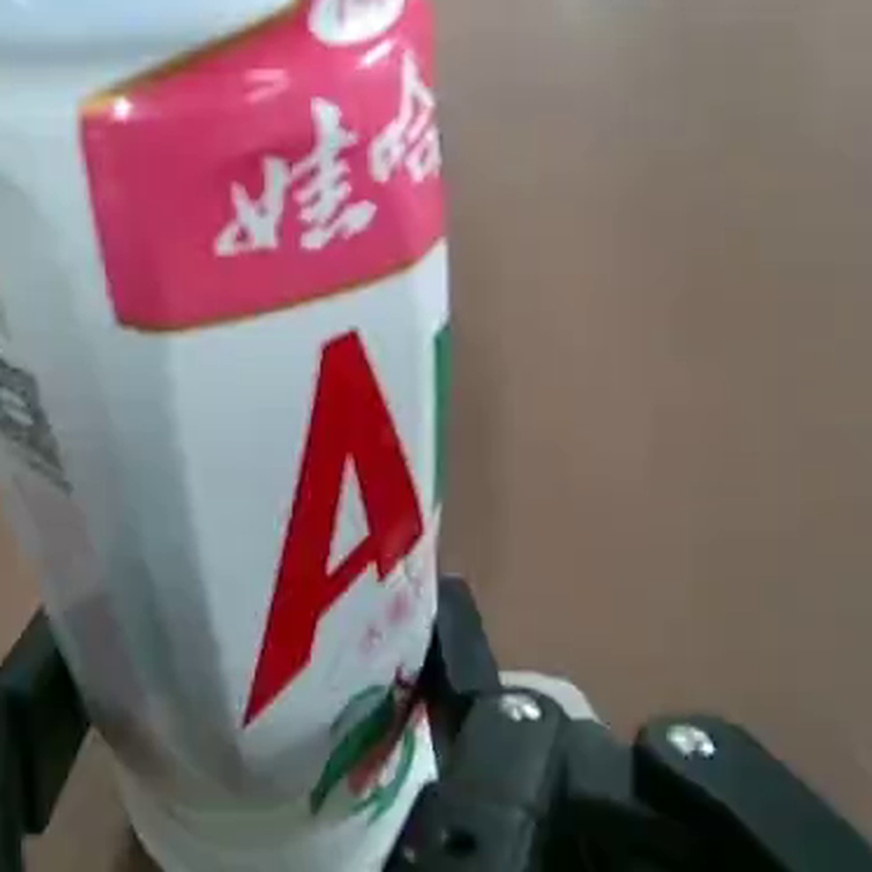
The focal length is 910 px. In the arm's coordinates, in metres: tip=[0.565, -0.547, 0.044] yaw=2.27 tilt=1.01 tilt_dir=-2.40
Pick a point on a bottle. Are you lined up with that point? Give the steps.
Bottle: pixel (157, 64)
Spot straight below the gripper: (289, 742)
Error right in the image ~ 0.005 m (measured parallel to the ground, though from here the point appears left of the landing spot)
Error up in the image ~ -0.029 m (measured parallel to the ground, though from here the point appears above the landing spot)
Image right, in the arm's axes = (cos(yaw), sin(yaw)) = (cos(2.27), sin(2.27)) = (-0.644, 0.765)
Image up, in the arm's axes = (-sin(yaw), cos(yaw)) = (-0.765, -0.644)
Move = error right * image right + error up * image up = 0.005 * (-0.644, 0.765) + (-0.029) * (-0.765, -0.644) = (0.019, 0.023) m
Target = tip + move = (0.565, -0.547) + (0.019, 0.023) = (0.584, -0.524) m
Distance to move = sqrt(0.019**2 + 0.023**2) = 0.030 m
Lined up (within 0.02 m)? 0.030 >= 0.02, so no
